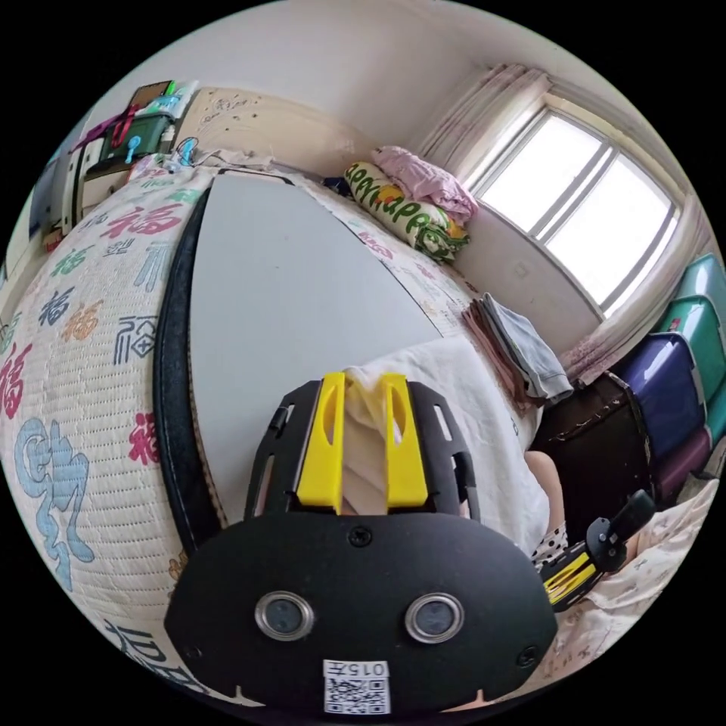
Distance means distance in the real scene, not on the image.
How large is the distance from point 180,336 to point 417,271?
4.443 feet

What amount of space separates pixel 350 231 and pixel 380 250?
0.711 feet

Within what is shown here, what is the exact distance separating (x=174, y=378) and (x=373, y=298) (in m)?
0.59

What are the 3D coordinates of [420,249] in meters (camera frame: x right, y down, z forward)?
(0.566, -1.276, 1.991)

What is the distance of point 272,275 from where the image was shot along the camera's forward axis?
50.1 centimetres

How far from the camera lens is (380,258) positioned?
40.97 inches

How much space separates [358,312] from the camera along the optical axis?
1.932 feet

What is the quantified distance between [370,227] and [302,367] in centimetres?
165.0

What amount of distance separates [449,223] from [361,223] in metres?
1.07

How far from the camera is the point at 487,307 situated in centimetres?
108.7

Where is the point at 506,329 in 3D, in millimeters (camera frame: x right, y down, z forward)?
(764, -230, 1005)

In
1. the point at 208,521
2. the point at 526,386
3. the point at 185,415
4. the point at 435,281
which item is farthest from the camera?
the point at 435,281

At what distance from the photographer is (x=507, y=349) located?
0.98 metres

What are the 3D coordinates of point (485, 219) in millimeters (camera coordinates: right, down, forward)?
(1415, -1793, 1905)

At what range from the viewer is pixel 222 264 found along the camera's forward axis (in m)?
0.44

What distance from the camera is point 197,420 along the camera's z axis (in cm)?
24.8

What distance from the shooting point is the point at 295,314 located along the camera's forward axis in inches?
18.14

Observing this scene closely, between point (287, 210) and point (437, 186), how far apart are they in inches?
62.56

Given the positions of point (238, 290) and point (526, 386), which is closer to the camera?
point (238, 290)

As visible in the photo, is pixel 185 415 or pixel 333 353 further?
pixel 333 353

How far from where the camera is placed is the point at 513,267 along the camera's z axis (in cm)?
188.0

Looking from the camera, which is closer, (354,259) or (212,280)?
(212,280)

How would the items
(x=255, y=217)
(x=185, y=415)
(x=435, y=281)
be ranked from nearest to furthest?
(x=185, y=415) < (x=255, y=217) < (x=435, y=281)
